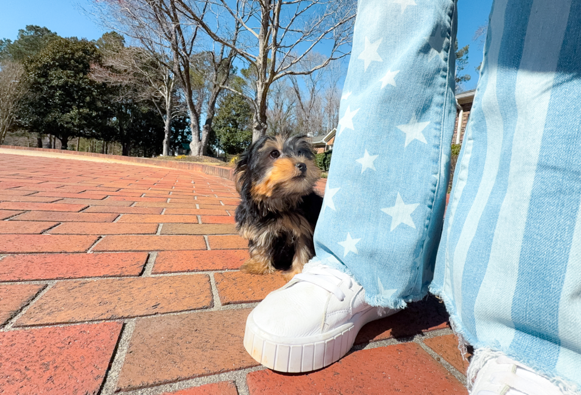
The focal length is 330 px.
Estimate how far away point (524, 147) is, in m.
0.240
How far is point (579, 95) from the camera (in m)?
0.221
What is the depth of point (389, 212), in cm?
30.8
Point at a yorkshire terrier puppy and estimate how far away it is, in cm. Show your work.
Position in the image: (277, 203)
Opposite edges: (278, 136), (283, 276)
Apparent span = √((283 − 278)² + (276 − 136)²) = 140 px
True span ≈ 22.5 cm
Depth = focal length × true span / apparent span = 330 × 22.5 / 140 = 53.0 cm
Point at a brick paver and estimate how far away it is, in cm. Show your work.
Position in the image: (118, 299)
Opposite edges: (16, 321), (210, 290)
Apparent span = √((210 − 16)² + (321 − 290)²) = 196 px
True span ≈ 21.1 cm
Depth = focal length × true span / apparent span = 330 × 21.1 / 196 = 35.5 cm
